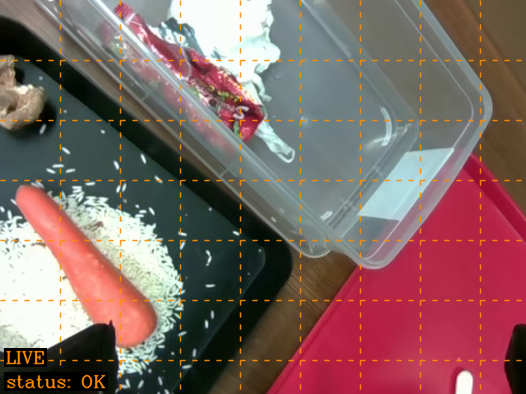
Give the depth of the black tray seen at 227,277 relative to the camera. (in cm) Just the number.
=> 34.3
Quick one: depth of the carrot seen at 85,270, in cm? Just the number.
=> 28.4
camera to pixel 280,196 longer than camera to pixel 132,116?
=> No.
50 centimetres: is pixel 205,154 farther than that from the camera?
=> No.
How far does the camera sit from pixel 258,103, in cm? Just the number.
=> 31.3
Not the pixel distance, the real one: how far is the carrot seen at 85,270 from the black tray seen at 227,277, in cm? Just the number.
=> 10.8
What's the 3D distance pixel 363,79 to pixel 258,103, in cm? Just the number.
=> 13.6
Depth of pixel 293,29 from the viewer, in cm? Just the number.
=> 36.9
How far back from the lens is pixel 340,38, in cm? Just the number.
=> 38.0
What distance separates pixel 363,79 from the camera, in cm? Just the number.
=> 39.0
